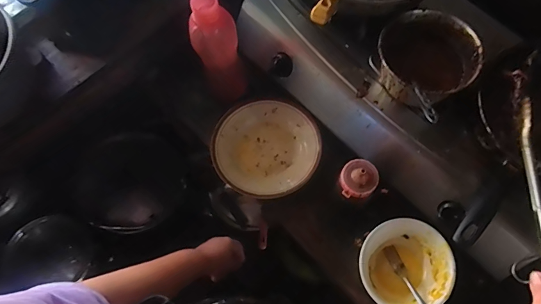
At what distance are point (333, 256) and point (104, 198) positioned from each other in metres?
0.802

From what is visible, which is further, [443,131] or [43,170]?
[43,170]

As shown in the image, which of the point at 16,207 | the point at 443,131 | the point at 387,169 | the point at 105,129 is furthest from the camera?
the point at 16,207

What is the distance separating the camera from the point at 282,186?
723 millimetres

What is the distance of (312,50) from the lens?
2.359 feet

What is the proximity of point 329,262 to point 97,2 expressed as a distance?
0.964 m

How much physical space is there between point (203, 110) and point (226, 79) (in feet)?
0.424

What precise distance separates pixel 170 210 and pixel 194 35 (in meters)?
0.813

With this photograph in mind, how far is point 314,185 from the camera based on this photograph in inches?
49.05

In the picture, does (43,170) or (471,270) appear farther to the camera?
(43,170)

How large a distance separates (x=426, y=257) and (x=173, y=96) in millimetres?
874

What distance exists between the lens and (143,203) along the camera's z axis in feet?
4.331

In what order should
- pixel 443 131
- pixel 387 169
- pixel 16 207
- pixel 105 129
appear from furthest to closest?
1. pixel 16 207
2. pixel 105 129
3. pixel 387 169
4. pixel 443 131

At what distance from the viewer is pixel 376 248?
655 mm

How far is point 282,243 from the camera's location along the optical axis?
1.269 meters

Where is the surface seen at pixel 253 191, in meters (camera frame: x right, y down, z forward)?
(-0.031, 0.078, 0.733)

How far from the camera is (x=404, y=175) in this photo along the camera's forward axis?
0.690 meters

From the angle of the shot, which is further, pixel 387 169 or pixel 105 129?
pixel 105 129

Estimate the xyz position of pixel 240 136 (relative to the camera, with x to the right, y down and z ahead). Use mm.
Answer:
(-58, -31, 785)

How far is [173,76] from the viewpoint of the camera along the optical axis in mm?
1147

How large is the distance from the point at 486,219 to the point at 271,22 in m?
0.535

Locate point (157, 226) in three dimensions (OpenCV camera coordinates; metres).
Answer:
(-0.386, 0.260, 1.329)

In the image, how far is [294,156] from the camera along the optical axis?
0.743 metres
